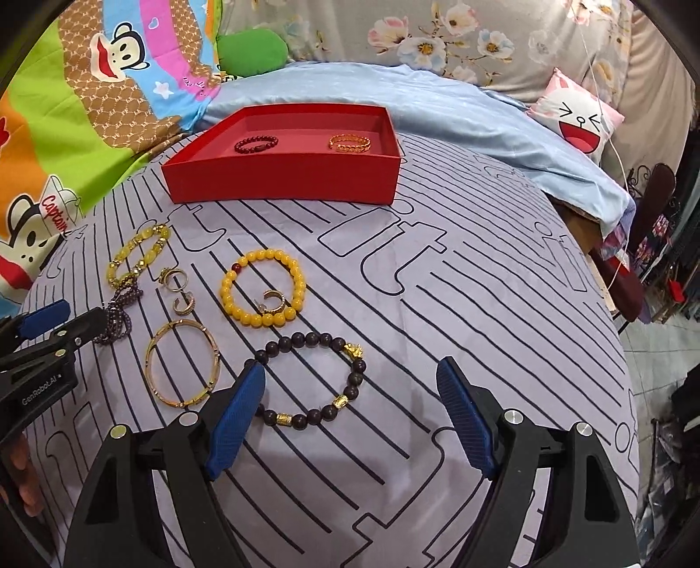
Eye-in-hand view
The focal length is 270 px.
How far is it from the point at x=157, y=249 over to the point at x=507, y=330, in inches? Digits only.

12

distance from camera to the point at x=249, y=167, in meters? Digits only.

0.22

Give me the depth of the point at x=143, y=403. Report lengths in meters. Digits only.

0.12

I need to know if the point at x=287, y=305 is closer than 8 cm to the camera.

no

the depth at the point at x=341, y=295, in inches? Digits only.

7

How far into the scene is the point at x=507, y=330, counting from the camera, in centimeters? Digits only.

17

